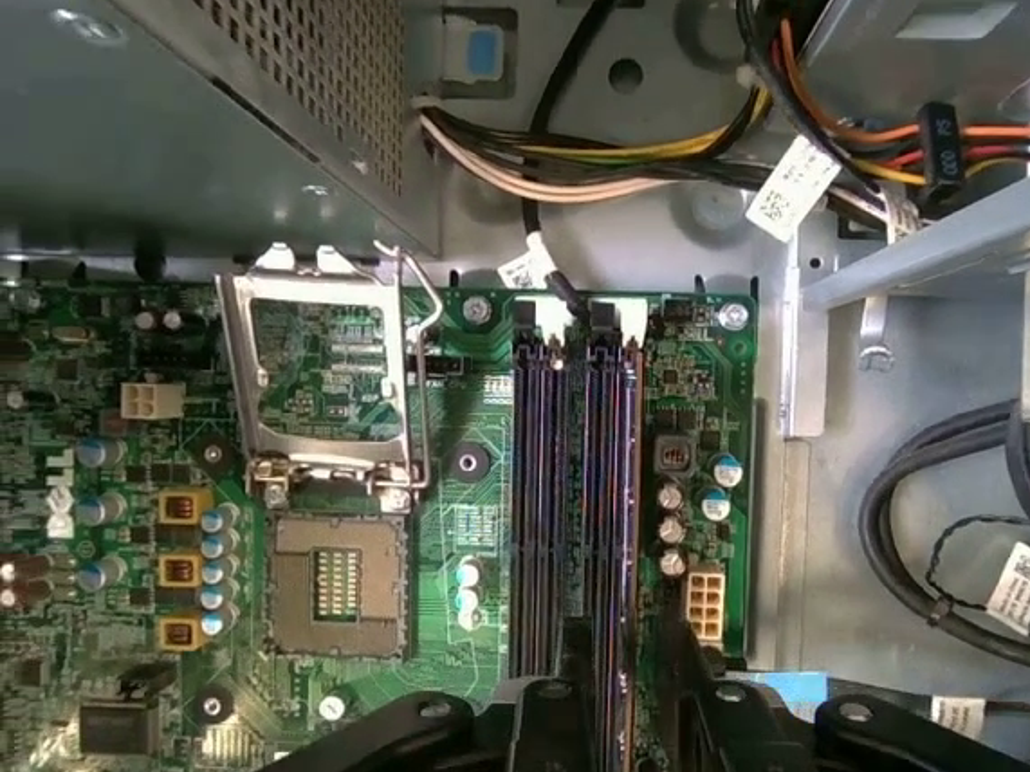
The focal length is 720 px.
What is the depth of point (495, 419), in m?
0.204
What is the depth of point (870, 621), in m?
0.220
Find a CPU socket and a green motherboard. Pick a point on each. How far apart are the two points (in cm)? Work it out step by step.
CPU socket: pixel (336, 583), depth ≈ 20.7 cm
Green motherboard: pixel (109, 522), depth ≈ 20.9 cm
Difference across the image ≈ 7.1 cm
Depth difference = 20.9 - 20.7 = 0.2 cm
Total distance = √(difference across the image² + depth difference²) = √(7.1² + 0.2²) = 7.1 cm
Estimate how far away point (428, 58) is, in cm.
19.4
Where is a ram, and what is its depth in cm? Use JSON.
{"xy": [628, 502], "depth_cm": 19.0}
